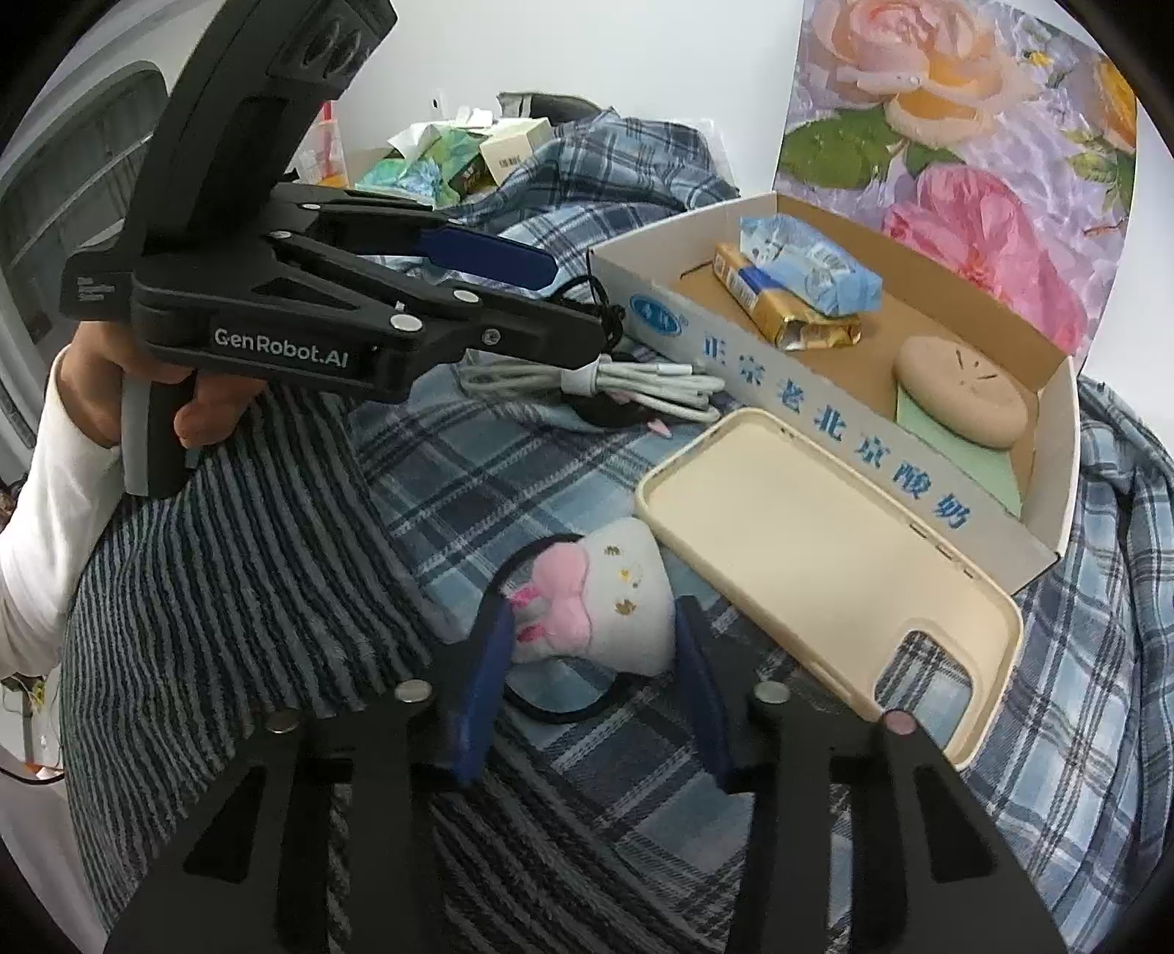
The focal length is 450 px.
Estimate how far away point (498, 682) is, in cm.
9.2
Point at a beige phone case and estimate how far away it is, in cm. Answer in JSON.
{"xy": [822, 557], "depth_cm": 13.4}
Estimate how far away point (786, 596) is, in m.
0.128
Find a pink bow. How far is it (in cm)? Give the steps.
Position in the image: (564, 599)
Edge pixels: (548, 548), (551, 647)
Apparent size = √((551 - 548)² + (647 - 548)²) = 99 px
Physical size ≈ 2.6 cm
Depth = focal length × physical size / apparent size = 450 × 2.6 / 99 = 11.8 cm
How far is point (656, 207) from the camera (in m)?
0.296
